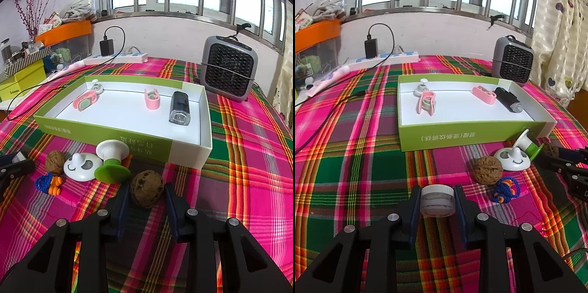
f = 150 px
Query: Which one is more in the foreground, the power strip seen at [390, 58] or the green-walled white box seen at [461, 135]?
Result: Of the green-walled white box seen at [461, 135] and the power strip seen at [390, 58], the one nearer the lens is the green-walled white box.
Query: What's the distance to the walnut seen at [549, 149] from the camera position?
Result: The walnut seen at [549, 149] has a depth from the camera of 0.155 meters.
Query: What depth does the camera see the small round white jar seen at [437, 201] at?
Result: Seen from the camera, the small round white jar seen at [437, 201] lies at a depth of 0.098 meters.
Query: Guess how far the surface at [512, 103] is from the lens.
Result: The camera's distance to the surface at [512, 103] comes out to 0.235 meters.
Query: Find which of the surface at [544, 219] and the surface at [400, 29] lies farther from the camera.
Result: Given the surface at [544, 219] and the surface at [400, 29], the farther one from the lens is the surface at [400, 29].
